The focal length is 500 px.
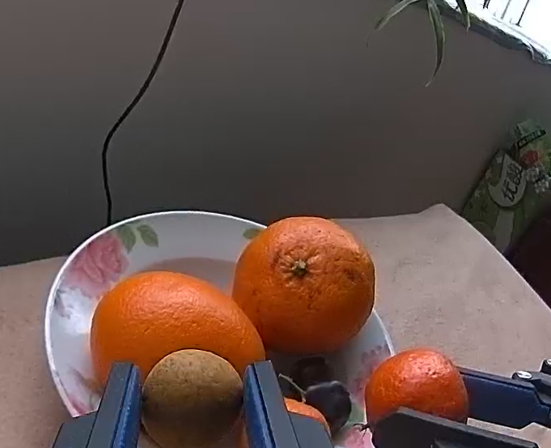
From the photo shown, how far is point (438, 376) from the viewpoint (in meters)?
0.153

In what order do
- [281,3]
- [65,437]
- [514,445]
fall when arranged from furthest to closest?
[281,3], [514,445], [65,437]

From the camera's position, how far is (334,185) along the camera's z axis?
61.4 cm

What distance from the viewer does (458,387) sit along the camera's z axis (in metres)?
0.154

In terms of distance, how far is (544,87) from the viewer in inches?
30.65

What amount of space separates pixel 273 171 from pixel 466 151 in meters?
0.392

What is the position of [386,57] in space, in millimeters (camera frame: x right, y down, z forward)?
(128, -184, 525)

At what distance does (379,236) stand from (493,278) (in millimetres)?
122

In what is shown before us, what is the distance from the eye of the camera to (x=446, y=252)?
1.410 feet

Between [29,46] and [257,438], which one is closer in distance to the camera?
[257,438]

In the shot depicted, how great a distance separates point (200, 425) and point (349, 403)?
12.8cm

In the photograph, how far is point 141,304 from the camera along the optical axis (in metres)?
0.183

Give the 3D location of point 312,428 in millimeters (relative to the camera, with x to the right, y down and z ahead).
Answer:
(9, 41, 95)

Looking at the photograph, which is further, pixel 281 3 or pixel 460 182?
pixel 460 182

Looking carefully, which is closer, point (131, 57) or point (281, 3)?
point (131, 57)

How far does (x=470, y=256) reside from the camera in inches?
17.36

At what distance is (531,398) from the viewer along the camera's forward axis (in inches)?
6.51

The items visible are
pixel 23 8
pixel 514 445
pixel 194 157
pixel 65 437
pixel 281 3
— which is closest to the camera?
pixel 65 437

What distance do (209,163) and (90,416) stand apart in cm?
39.5

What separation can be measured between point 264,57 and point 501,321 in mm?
307

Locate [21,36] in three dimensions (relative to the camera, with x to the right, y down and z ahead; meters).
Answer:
(-0.172, -0.135, 0.297)

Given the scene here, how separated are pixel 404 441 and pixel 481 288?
0.297 meters

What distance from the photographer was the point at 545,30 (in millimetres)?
1741
